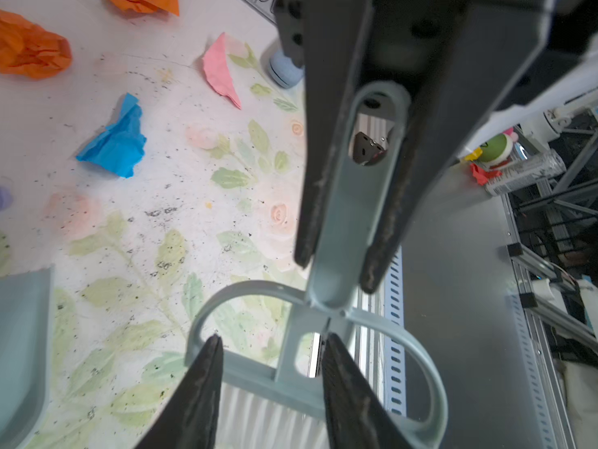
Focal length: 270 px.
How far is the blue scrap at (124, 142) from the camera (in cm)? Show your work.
Actual size ≈ 4.5 cm
Opposite edges: (106, 128), (142, 157)
Size in the image = √((142 - 106)² + (157 - 128)²) = 46 px
Distance = focal length × actual size / size in the image = 270 × 4.5 / 46 = 26.4 cm
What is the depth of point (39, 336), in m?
0.21
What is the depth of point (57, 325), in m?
0.22
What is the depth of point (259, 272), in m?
0.32
